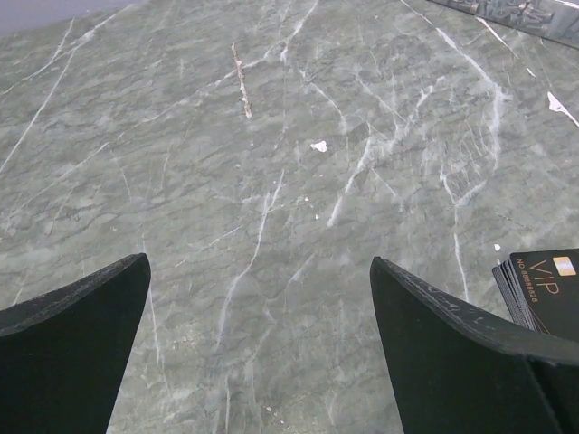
Which one is closer up, pixel (485, 209) or pixel (569, 106)?
pixel (485, 209)

I want to know how far pixel (18, 141) is from the camera. Give it in cm.
32.7

How do pixel (140, 34) and pixel (300, 219) compare, which is closer to the camera?
pixel (300, 219)

How far from the camera would you say pixel (110, 68) is in cm?
37.0

How much is the distance from pixel (18, 141) to pixel (140, 34) in cm?
16.1

Has pixel (175, 290) got more than 20 cm of space between it and the camera? (Y/N)
Y

